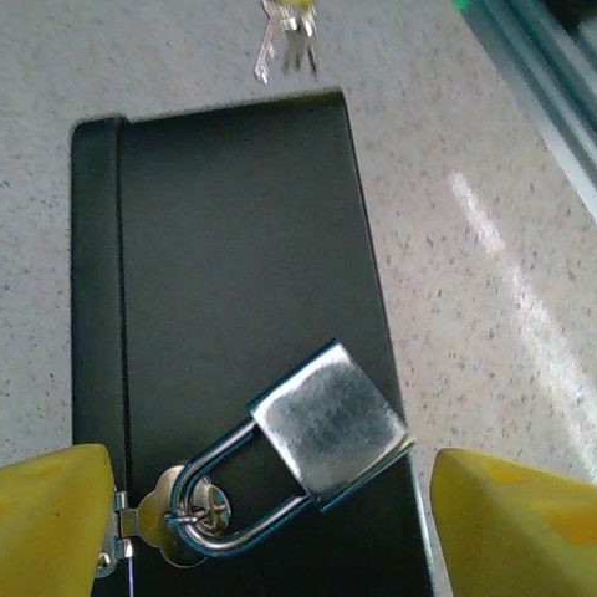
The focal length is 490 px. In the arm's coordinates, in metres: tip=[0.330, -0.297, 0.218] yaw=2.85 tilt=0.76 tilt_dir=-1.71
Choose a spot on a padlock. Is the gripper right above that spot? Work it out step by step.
Padlock: pixel (332, 423)
Going straight down, the gripper lands at: (278, 471)
Gap right in the image ≈ 0.012 m
Gap up in the image ≈ 0.011 m
Image right, in the arm's axes = (cos(yaw), sin(yaw)) = (cos(2.85), sin(2.85)) = (-0.958, 0.287)
Image up, in the arm's axes = (-sin(yaw), cos(yaw)) = (-0.287, -0.958)
Move = gap right * image right + gap up * image up = 0.012 * (-0.958, 0.287) + 0.011 * (-0.287, -0.958) = (-0.015, -0.007) m
New position = tip + move = (0.330, -0.297) + (-0.015, -0.007) = (0.315, -0.304) m
Distance to move = sqrt((-0.015)^2 + (-0.007)^2) = 0.017 m
Lined up (within 0.02 m)? 0.017 < 0.02, so yes
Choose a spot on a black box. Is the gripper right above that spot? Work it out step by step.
Black box: pixel (239, 249)
Going straight down, the gripper lands at: (278, 471)
Gap right in the image ≈ -0.013 m
Gap up in the image ≈ 0.058 m
Image right, in the arm's axes = (cos(yaw), sin(yaw)) = (cos(2.85), sin(2.85)) = (-0.958, 0.287)
Image up, in the arm's axes = (-sin(yaw), cos(yaw)) = (-0.287, -0.958)
Move = gap right * image right + gap up * image up = -0.013 * (-0.958, 0.287) + 0.058 * (-0.287, -0.958) = (-0.004, -0.059) m
New position = tip + move = (0.330, -0.297) + (-0.004, -0.059) = (0.326, -0.356) m
Distance to move = sqrt((-0.004)^2 + (-0.059)^2) = 0.059 m
Lined up (within 0.02 m)? 0.059 >= 0.02, so no
